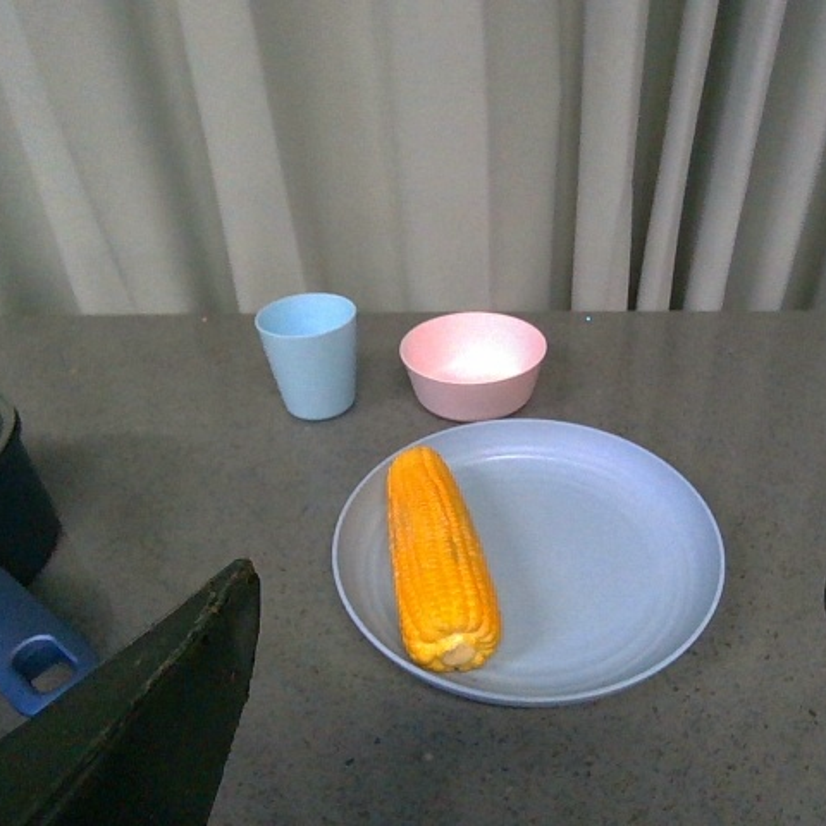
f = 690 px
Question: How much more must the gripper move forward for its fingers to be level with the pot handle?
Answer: 10.6 cm

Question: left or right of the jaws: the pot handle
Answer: left

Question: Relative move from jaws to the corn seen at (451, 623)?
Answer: left by 2.4 cm, then down by 17.9 cm, then forward by 16.0 cm

